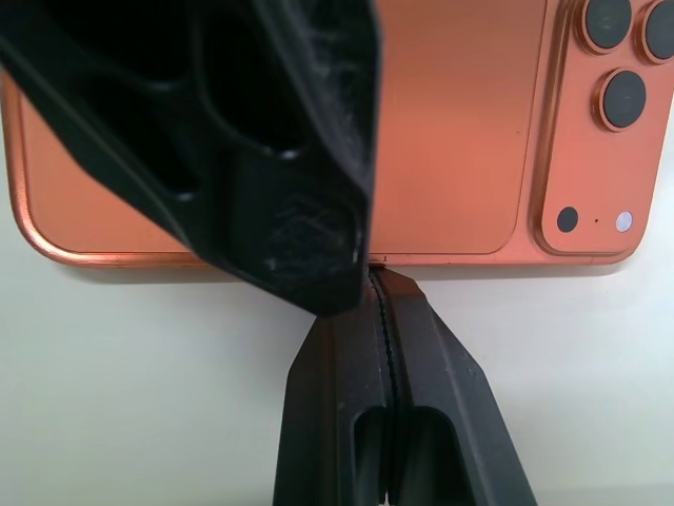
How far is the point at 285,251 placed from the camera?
0.168 ft

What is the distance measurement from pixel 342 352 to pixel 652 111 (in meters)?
0.107

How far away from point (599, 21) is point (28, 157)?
127mm

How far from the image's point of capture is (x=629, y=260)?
13.8 centimetres

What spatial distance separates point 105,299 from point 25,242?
22 mm

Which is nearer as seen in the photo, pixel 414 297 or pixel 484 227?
pixel 414 297

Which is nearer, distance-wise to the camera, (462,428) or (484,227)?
(462,428)

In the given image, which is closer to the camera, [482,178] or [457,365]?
[457,365]

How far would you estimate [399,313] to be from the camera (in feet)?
0.224

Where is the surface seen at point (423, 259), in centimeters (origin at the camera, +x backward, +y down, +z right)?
(-9.9, 0.2, 2.2)

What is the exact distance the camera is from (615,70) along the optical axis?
10.2 centimetres

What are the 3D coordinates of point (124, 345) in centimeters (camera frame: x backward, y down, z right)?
(-9.4, 2.1, -4.7)

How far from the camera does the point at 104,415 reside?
0.092 metres

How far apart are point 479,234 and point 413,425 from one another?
0.061 meters

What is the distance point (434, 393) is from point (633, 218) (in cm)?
9.4

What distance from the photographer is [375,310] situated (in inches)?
2.79

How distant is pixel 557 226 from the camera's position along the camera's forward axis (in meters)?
0.107

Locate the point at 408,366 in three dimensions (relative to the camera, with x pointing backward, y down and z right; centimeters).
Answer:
(-6.0, 1.6, 1.1)

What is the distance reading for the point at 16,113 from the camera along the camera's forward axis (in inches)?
2.96

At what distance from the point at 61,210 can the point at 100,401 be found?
0.043 metres

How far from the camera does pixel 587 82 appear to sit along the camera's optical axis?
10.2 cm
